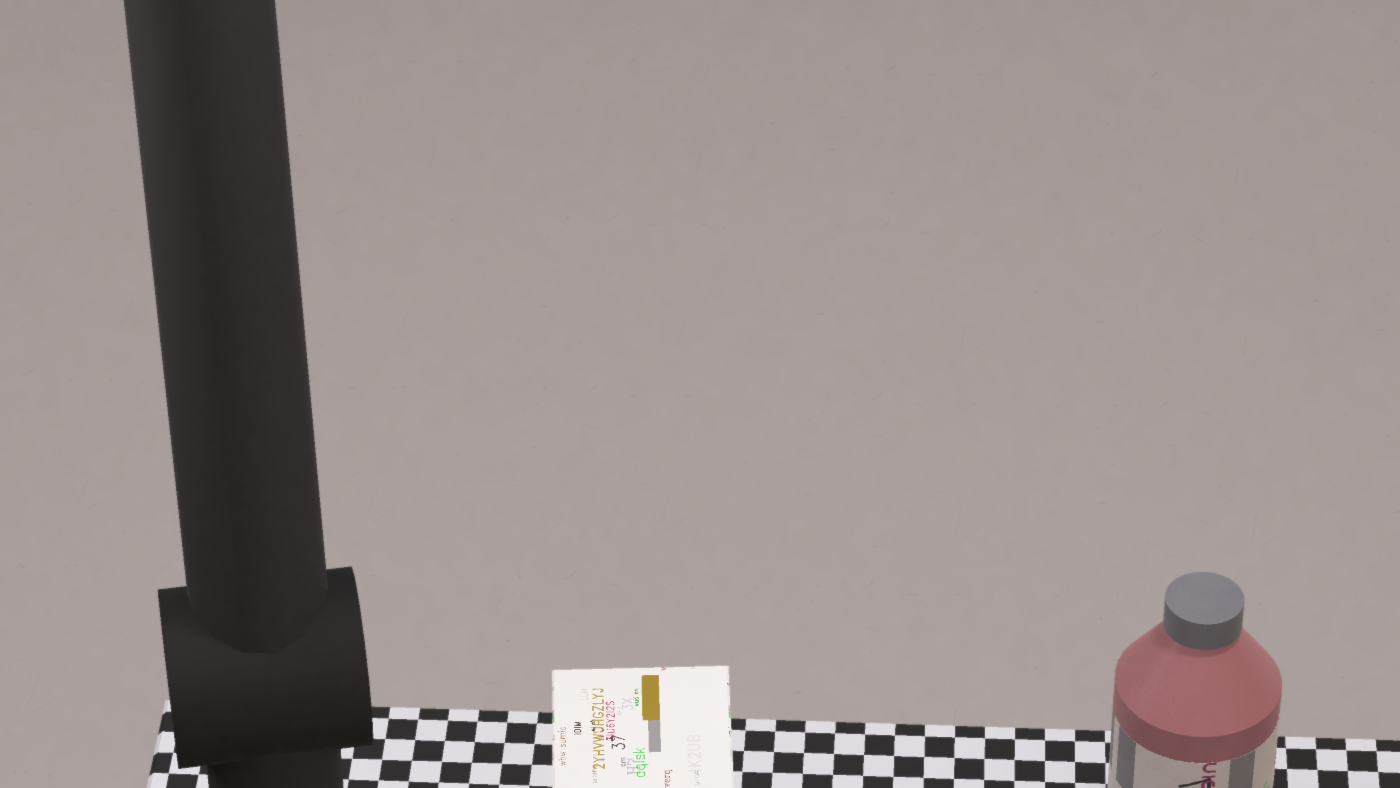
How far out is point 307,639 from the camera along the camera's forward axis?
1.666 metres

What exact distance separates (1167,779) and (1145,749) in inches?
0.58

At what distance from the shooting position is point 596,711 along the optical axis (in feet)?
5.344

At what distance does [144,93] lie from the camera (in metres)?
1.565

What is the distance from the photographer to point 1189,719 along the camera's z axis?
1.780 metres

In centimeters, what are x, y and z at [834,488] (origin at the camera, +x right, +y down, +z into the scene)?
(8.8, 6.2, 307.0)

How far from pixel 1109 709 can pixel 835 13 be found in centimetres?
77.4

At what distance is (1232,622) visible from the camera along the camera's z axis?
1.771m

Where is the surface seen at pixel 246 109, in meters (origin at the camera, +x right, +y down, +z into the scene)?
(-0.151, -0.095, 1.563)

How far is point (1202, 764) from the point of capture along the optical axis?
1.789 meters

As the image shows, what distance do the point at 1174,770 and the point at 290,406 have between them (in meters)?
0.389

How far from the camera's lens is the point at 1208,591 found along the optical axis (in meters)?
1.781

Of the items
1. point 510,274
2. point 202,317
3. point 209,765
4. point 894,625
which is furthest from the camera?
point 510,274

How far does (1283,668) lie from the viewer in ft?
9.618

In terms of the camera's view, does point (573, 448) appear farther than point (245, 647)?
Yes

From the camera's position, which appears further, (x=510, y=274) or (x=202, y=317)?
(x=510, y=274)

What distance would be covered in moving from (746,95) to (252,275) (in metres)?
1.840
